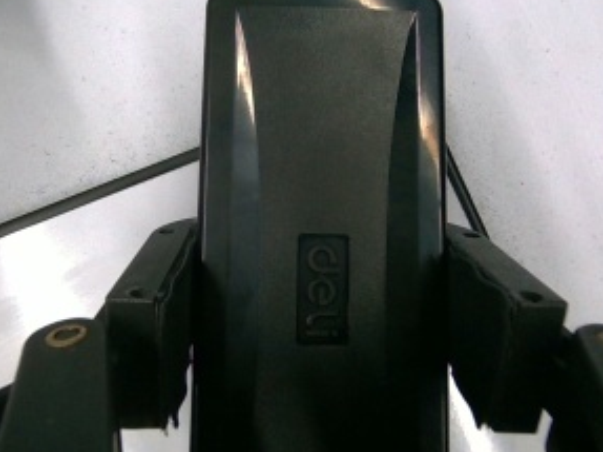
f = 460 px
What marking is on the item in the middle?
The word "deli" in a recessed rectangle
What's the depth of the black box @ (322, 177) in this frame?
Roughly 79 millimeters
From the camera's point of view, which is nearer: the spot at (167, 341) or the spot at (513, 49)?
The spot at (167, 341)
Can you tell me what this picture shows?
A glossy-edged black plastic object sits between two dark gripper fingers above a whitish surface.
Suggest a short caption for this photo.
Black plastic object between gripper fingers
